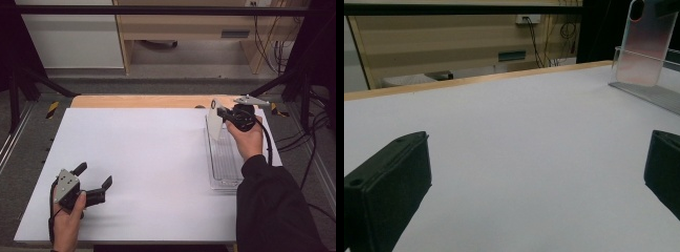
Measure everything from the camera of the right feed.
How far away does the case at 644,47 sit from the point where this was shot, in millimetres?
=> roughly 399 millimetres
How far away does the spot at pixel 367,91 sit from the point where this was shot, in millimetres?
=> roughly 439 millimetres
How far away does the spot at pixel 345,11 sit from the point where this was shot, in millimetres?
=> roughly 834 millimetres
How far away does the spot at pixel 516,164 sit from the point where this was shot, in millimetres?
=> roughly 238 millimetres
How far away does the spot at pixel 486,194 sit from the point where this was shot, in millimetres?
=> roughly 201 millimetres
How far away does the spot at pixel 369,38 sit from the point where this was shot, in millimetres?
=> roughly 1167 millimetres
